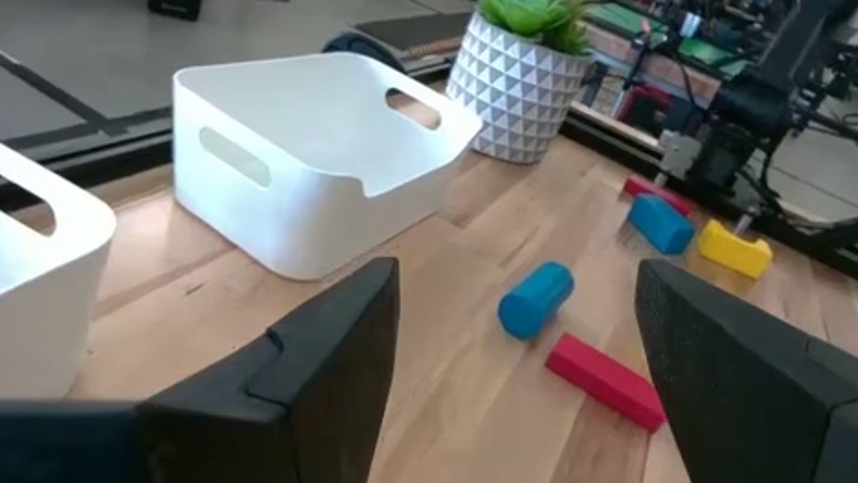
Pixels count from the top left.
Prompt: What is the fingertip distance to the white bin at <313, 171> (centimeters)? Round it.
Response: Estimated at 23 cm.

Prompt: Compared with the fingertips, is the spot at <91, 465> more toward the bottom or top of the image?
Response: The spot at <91, 465> is closer to the bottom edge than the fingertips.

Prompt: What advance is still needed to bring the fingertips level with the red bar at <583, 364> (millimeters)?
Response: 206 mm or so.

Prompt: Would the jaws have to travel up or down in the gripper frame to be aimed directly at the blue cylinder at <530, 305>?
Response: You'd move down.

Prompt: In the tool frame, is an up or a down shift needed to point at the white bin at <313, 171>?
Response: It's down.

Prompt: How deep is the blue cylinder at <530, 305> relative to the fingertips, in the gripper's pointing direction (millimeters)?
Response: Roughly 232 mm.

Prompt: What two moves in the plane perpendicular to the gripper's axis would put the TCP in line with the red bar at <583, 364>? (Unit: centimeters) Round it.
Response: Move 5 cm to the right and 17 cm down.

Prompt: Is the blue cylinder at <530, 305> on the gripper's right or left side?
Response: Looks like right.

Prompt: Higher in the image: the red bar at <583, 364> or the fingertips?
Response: The fingertips are higher in the image.

